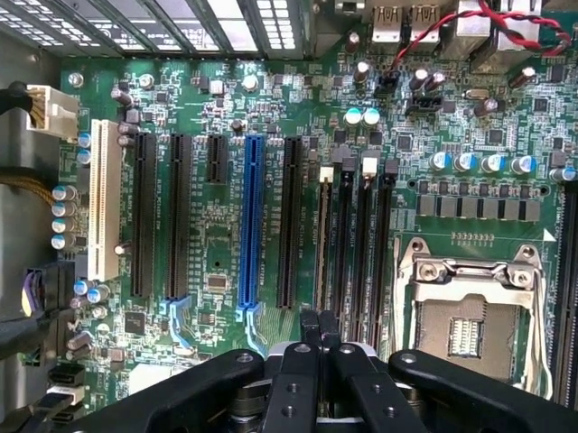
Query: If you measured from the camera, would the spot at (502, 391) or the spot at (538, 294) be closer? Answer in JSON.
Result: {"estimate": "spot at (502, 391)"}
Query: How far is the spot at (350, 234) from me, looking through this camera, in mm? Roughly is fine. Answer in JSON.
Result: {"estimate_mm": 189}
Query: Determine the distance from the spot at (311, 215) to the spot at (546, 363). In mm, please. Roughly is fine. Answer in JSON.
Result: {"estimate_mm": 145}
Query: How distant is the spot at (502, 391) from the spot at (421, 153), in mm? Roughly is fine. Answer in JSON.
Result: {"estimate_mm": 128}
